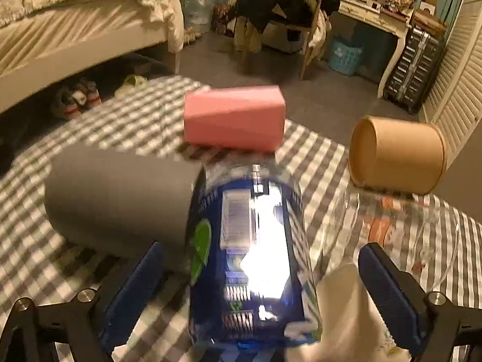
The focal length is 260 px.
Question: If the white paper cup near (350, 329) must leave the photo by the nearest side, which way does it travel, left or right?
Answer: right

Question: An arrow in the image starts at the grey cup near (116, 199) and ends at the white paper cup near (350, 329). Ignoring vertical movement, which way does it point, left or right?
Answer: right

Question: If this picture were rotated 90 degrees clockwise, which of the grey cup near (116, 199) or the pink cup near (233, 118) would be further left?
Answer: the grey cup

Question: To make space for a caption beside the brown paper cup near (396, 153), away from the pink cup near (233, 118), should the image be padded on the right or left edge?
Answer: right

Question: For the shortest reach from an image edge to the grey cup near (116, 199), should the arm enter from the right or left edge?
Answer: left

Question: If we keep only the pixel columns to the left of the pink cup near (233, 118)'s center, is the brown paper cup near (396, 153)'s center kept?
Answer: no

